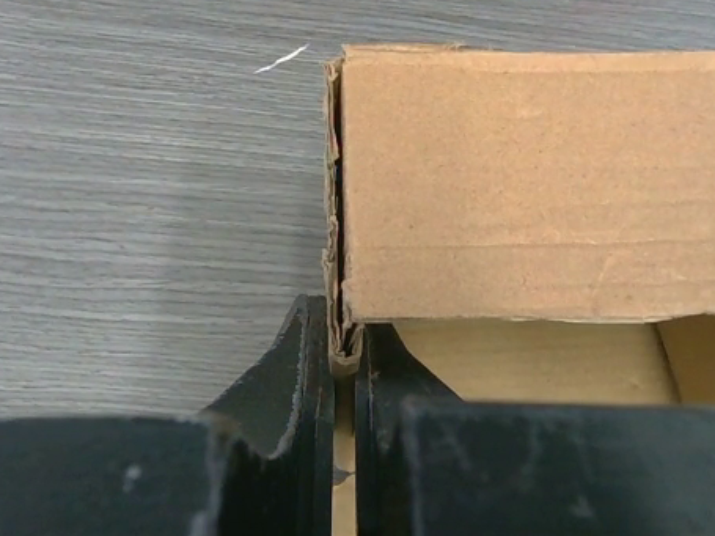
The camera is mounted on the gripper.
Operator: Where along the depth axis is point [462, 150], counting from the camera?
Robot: 10.1 cm.
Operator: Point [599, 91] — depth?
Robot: 10.5 cm.
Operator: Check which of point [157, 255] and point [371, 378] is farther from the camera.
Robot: Point [157, 255].
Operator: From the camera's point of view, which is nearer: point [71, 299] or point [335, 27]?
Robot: Point [71, 299].
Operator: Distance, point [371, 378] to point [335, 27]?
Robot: 19.9 cm.
